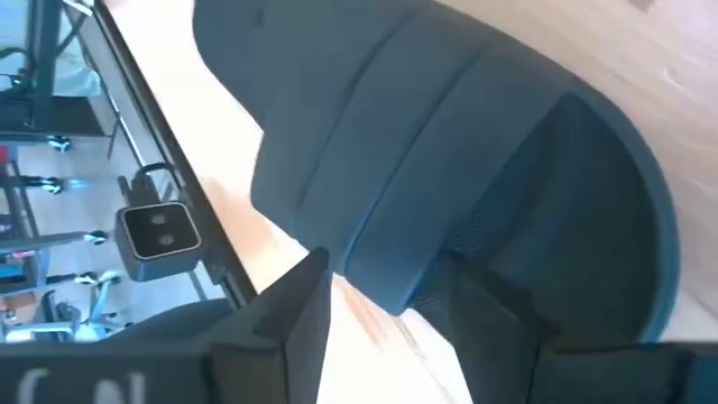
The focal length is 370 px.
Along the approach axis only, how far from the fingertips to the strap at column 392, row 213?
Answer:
0.9 cm
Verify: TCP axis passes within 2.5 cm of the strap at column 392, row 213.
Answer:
yes
